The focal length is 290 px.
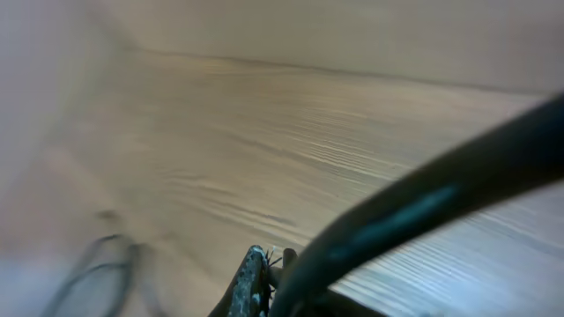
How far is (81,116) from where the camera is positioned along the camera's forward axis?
0.850m

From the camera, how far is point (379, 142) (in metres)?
0.383

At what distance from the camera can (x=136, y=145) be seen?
2.093 ft

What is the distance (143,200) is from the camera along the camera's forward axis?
53.7cm

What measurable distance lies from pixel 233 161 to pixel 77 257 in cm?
36.2

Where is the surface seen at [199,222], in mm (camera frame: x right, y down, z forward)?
(-126, 104, 451)

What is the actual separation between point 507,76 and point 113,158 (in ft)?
2.393

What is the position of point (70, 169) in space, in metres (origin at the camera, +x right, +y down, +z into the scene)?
(-0.529, 0.032, 0.720)

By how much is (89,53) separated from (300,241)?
3.003 feet

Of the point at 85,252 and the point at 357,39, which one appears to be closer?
the point at 357,39

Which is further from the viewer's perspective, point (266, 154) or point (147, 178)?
point (147, 178)

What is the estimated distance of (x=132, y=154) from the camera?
629mm

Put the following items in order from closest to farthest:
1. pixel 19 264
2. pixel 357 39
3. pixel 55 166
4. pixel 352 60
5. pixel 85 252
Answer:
pixel 357 39
pixel 352 60
pixel 85 252
pixel 19 264
pixel 55 166

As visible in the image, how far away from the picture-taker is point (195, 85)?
0.651 m

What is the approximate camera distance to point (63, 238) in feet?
1.943

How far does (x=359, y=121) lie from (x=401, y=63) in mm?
97

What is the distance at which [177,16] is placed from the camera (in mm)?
607

